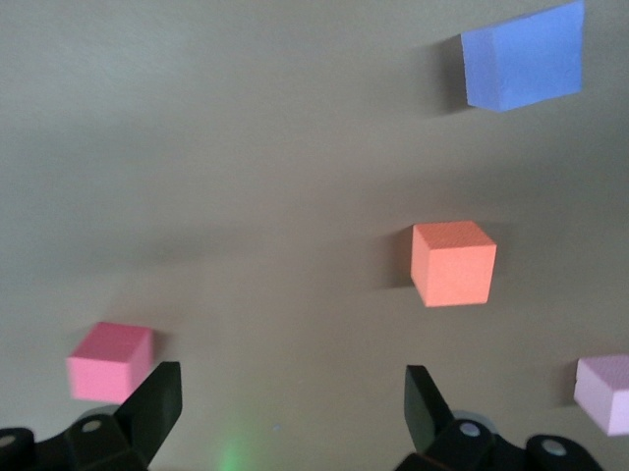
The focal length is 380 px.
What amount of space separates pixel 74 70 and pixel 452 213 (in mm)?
370

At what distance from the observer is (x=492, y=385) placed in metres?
0.487

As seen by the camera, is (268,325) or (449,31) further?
(268,325)

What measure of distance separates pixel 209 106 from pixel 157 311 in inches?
9.35

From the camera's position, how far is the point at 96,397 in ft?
1.349

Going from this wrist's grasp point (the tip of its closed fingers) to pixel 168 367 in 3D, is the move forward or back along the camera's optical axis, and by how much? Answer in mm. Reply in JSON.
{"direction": "back", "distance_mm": 22}

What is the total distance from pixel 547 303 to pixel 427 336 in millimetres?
142

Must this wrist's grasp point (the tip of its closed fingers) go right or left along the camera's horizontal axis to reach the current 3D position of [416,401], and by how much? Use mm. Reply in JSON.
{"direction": "right", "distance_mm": 45}

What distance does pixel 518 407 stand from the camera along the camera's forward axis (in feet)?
1.658

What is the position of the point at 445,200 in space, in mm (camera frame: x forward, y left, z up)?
(380, -128, 39)

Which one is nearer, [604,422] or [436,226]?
[436,226]

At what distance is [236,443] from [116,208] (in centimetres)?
36.0

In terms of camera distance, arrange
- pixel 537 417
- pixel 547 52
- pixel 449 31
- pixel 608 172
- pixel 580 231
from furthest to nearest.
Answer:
1. pixel 537 417
2. pixel 580 231
3. pixel 608 172
4. pixel 449 31
5. pixel 547 52

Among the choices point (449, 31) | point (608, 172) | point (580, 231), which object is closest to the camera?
point (449, 31)

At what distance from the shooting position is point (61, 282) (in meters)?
0.413

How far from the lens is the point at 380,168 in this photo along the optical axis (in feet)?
1.196

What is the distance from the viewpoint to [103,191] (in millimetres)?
370

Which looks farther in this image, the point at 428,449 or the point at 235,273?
the point at 235,273

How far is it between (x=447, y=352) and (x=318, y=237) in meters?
0.222

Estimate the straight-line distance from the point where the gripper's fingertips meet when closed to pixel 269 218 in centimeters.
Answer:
23.9

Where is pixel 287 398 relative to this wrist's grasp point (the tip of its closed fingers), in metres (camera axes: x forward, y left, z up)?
(0.328, 0.029, -0.145)

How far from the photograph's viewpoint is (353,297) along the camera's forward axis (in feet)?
1.400

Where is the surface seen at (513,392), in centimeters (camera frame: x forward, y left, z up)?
(49.4, -25.6, -20.1)

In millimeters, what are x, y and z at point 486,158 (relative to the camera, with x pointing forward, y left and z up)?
(362, -162, 78)

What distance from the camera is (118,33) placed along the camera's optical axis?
31.2cm

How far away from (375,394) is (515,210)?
11.17 inches

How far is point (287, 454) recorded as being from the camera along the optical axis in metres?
0.539
